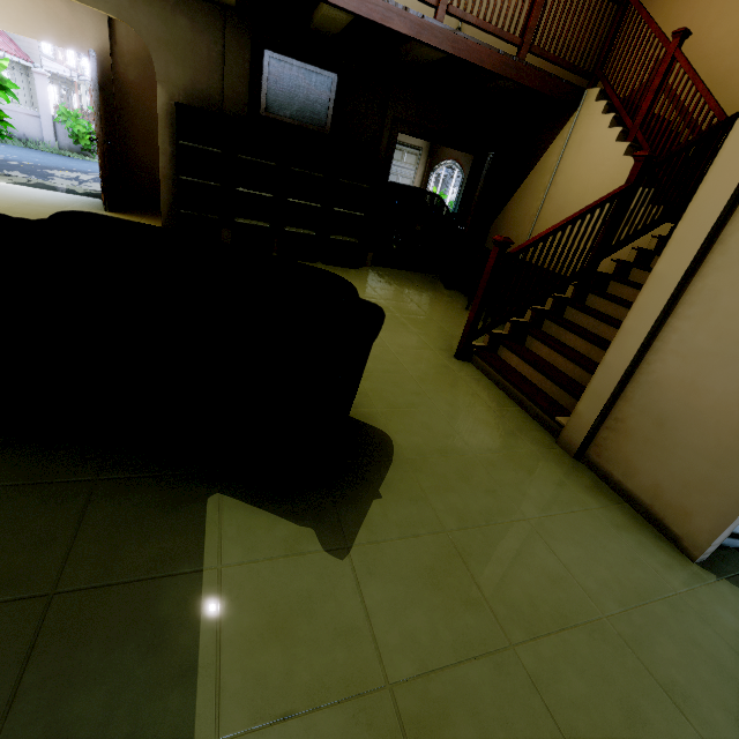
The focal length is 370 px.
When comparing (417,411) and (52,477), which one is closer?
(52,477)

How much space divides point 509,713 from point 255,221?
5.92 m

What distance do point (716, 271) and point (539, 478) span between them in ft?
4.69

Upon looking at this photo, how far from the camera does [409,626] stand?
134 cm

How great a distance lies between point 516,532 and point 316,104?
5.82 m

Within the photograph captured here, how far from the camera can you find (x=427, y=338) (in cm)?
403

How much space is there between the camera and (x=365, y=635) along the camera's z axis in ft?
4.21

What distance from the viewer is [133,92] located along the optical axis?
611cm

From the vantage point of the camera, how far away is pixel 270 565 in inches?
56.3

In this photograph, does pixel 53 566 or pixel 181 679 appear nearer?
pixel 181 679

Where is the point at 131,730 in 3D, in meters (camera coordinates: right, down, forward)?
(-0.62, 0.94, 0.96)

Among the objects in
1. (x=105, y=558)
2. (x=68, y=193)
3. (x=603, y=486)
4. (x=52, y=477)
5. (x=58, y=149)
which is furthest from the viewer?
(x=58, y=149)

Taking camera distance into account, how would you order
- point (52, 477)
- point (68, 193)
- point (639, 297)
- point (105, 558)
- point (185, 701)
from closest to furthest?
point (185, 701), point (105, 558), point (52, 477), point (639, 297), point (68, 193)

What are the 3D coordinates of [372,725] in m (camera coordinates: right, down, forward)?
(0.01, 1.04, 1.08)

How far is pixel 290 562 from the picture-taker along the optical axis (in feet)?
4.78

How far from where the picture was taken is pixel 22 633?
1088 mm

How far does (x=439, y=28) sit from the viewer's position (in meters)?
4.01

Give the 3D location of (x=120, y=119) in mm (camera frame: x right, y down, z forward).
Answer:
(-4188, -4207, 6219)

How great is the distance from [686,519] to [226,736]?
2297 millimetres

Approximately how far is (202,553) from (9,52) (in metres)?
34.4

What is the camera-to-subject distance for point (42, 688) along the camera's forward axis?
3.26ft

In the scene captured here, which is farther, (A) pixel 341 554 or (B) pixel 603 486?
(B) pixel 603 486

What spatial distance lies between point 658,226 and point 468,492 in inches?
139
